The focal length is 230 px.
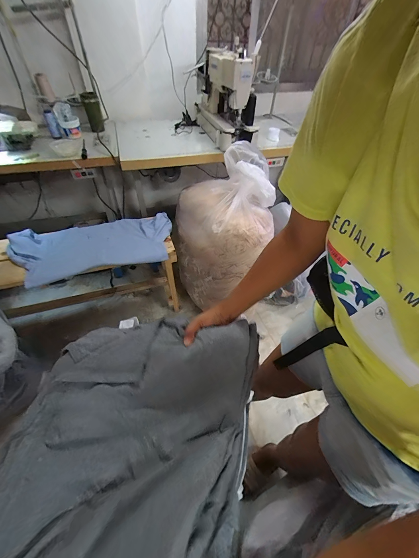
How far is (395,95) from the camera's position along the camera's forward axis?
150 millimetres

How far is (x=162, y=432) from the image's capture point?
0.417 m

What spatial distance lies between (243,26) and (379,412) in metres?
2.288

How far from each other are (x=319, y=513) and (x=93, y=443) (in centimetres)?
51.0

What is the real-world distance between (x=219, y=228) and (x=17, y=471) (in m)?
0.871

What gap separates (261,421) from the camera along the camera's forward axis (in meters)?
1.071

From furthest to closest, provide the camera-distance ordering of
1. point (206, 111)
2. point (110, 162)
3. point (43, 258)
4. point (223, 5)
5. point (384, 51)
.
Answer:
point (223, 5), point (206, 111), point (110, 162), point (43, 258), point (384, 51)

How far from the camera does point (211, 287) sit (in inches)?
46.88

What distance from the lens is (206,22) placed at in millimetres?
1466

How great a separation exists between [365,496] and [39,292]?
174.0 centimetres

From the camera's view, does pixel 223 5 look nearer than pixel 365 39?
No

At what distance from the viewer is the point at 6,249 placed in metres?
1.047

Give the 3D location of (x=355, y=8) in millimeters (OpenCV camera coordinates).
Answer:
(1101, -2033, 1755)

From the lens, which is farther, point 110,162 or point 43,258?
point 110,162

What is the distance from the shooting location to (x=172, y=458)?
15.47 inches

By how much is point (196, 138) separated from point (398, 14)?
1396mm

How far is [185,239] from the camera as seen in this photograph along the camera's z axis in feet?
3.905

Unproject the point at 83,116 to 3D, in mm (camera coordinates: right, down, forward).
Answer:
(-643, -828, 1187)

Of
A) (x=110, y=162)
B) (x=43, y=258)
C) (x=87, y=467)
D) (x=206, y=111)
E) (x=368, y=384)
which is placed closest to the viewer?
(x=368, y=384)

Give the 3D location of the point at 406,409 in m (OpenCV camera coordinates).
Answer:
(0.224, 0.148, 0.266)

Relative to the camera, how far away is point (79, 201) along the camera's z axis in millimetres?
1697

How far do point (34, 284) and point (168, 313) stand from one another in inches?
27.10

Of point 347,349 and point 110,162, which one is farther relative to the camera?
point 110,162
